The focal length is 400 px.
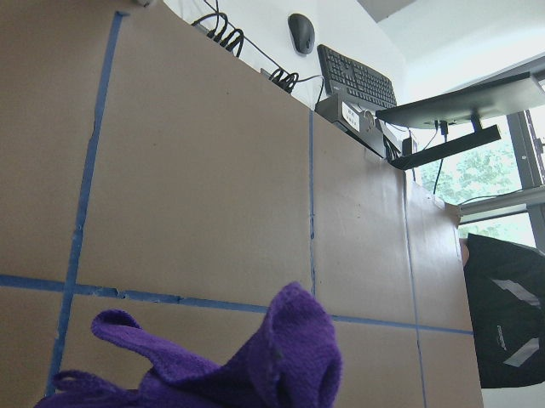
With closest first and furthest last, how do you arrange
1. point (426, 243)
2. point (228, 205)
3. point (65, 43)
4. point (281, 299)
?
point (281, 299) → point (65, 43) → point (228, 205) → point (426, 243)

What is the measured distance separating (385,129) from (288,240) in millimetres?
708

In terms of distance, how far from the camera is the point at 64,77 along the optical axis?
0.430m

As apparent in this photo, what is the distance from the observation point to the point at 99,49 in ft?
1.540

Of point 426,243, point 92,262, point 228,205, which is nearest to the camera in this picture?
point 92,262

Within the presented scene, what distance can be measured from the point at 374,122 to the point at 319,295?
2.056 feet

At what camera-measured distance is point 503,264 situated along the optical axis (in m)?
1.402

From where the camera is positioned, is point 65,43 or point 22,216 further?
point 65,43

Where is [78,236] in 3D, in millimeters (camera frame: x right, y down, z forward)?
(-198, 31, 404)

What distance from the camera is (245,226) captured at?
0.588m

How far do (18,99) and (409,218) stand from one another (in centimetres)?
91.2

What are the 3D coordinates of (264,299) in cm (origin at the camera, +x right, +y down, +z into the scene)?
(-1.3, 13.7, 58.2)

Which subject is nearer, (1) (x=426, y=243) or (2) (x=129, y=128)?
(2) (x=129, y=128)

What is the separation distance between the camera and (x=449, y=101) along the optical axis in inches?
34.98

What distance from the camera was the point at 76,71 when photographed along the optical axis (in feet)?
1.451

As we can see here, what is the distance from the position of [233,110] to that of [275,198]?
6.12 inches

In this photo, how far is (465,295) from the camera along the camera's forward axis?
1.250 meters

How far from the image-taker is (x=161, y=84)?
1.731 ft

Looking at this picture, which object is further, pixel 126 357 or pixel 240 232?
pixel 240 232

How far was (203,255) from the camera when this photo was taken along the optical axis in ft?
1.699

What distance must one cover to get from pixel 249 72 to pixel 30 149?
389mm

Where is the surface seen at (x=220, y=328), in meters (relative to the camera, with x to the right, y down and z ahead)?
(-0.067, 0.158, 0.511)

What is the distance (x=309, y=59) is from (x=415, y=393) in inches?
33.25
